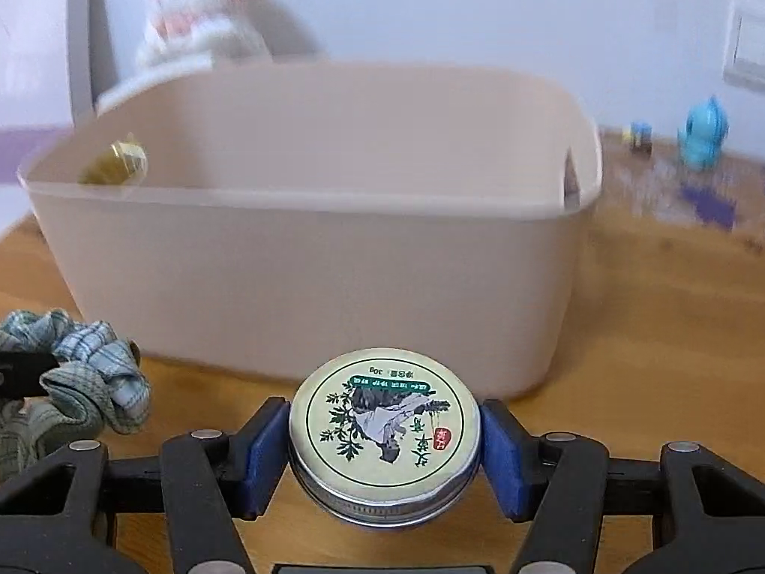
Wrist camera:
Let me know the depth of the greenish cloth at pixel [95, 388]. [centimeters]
19.1 centimeters
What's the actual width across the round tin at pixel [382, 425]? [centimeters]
4.2 centimeters
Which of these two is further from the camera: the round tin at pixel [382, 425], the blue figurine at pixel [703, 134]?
the blue figurine
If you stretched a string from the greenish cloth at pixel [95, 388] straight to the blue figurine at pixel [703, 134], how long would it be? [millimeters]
566 millimeters
